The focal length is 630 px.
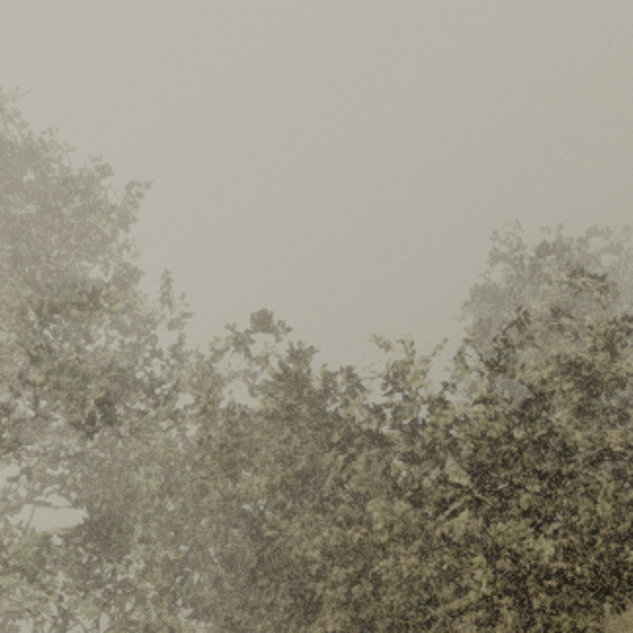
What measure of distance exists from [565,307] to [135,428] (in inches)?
403

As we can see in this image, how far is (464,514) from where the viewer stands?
708cm

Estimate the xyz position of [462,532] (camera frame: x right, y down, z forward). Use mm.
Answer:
(1582, 2422, 7219)

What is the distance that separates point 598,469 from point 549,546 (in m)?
1.93

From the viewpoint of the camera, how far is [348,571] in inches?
347

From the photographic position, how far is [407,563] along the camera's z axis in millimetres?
7569

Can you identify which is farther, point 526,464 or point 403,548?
point 403,548

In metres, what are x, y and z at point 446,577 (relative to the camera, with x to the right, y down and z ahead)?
(1.66, 3.46, 8.51)

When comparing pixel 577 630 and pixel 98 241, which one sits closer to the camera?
pixel 577 630

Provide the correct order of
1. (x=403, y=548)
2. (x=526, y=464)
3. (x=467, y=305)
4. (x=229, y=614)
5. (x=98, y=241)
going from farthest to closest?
(x=467, y=305)
(x=98, y=241)
(x=229, y=614)
(x=403, y=548)
(x=526, y=464)

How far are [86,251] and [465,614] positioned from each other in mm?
7944

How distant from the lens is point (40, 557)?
6.77 m

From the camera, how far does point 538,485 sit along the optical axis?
264 inches

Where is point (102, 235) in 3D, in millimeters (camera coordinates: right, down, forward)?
(-4276, -1587, 11988)

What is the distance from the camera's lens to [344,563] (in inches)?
349

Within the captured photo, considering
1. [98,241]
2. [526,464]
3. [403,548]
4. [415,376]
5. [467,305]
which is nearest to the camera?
[526,464]

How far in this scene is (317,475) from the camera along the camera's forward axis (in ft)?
30.9

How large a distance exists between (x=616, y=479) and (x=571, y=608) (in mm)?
1595

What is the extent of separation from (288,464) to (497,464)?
3371 mm

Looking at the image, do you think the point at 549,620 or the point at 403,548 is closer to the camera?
the point at 549,620

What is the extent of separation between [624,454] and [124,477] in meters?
6.63

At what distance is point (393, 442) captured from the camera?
872 centimetres

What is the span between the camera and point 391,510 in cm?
817
